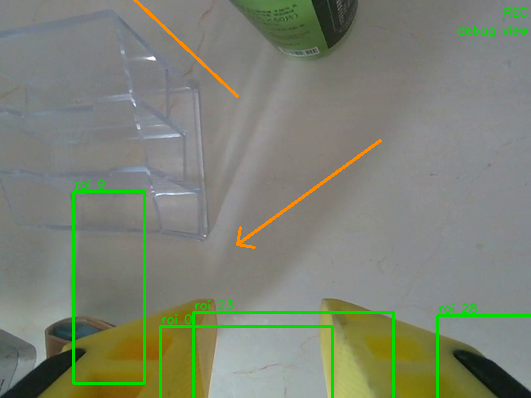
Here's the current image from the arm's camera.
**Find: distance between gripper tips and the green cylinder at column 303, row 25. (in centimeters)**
about 10.4 centimeters

